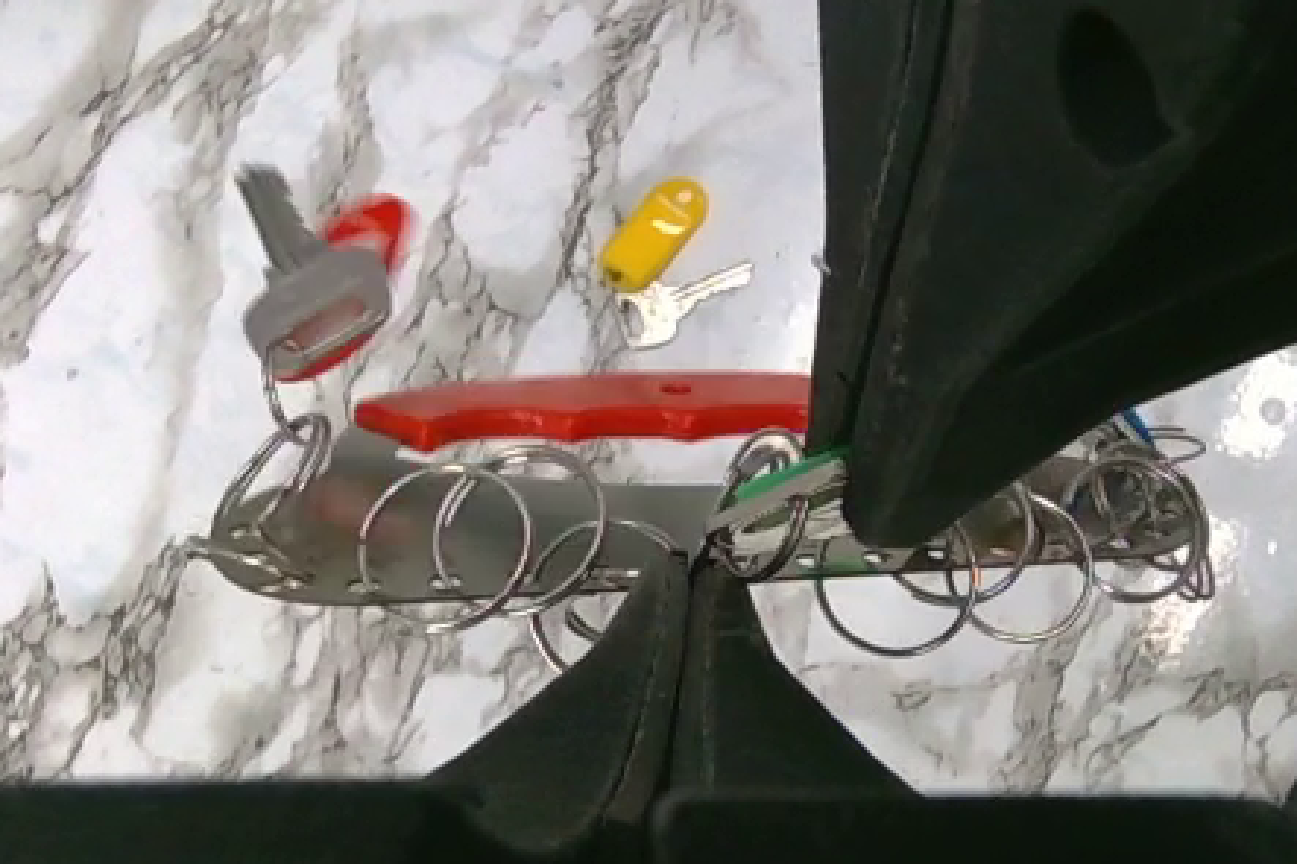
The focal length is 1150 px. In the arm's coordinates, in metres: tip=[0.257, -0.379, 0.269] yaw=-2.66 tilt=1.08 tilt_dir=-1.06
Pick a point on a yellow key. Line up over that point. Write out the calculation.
Yellow key: at (668, 215)
Where the gripper would land: (774, 646)
Gap right in the picture ≈ -0.037 m
Gap up in the picture ≈ 0.155 m
Picture right, in the arm's axes = (cos(yaw), sin(yaw)) = (cos(-2.66), sin(-2.66)) = (-0.886, -0.463)
Picture up, in the arm's axes = (-sin(yaw), cos(yaw)) = (0.463, -0.886)
Move = gap right × picture right + gap up × picture up = -0.037 × (-0.886, -0.463) + 0.155 × (0.463, -0.886) = (0.105, -0.120) m
Target = tip + move = (0.257, -0.379) + (0.105, -0.120) = (0.362, -0.499) m
Length of the move = √(0.105² + (-0.120)²) = 0.159 m
Already lined up (within 0.02 m)? 0.159 ≥ 0.02, so no
